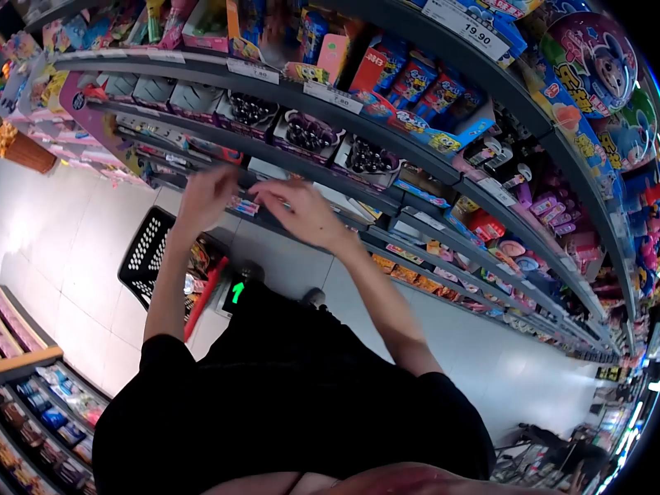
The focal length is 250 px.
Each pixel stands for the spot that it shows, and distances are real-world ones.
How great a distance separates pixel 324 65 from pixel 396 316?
0.40 meters

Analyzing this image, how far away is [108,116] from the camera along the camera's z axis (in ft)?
2.12

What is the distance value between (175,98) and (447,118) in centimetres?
66.5

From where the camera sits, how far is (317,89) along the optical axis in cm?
35.9

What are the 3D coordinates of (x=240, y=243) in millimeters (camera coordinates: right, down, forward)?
(-508, -23, 1390)

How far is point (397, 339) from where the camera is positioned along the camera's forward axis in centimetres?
38.3

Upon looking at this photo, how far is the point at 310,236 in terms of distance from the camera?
35.6cm

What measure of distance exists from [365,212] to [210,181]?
25.82 inches

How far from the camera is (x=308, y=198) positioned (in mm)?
340

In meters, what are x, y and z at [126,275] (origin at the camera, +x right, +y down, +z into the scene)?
(-0.888, 0.126, 0.851)

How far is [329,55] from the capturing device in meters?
0.29

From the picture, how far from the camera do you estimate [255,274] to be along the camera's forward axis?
4.616 ft

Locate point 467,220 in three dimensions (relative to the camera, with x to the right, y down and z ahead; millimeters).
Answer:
(450, -87, 738)

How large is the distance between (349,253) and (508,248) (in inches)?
26.24

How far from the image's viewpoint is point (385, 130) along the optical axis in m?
0.42

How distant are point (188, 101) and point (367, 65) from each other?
54.8 centimetres

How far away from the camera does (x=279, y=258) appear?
4.766 feet

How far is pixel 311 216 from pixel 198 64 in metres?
0.37
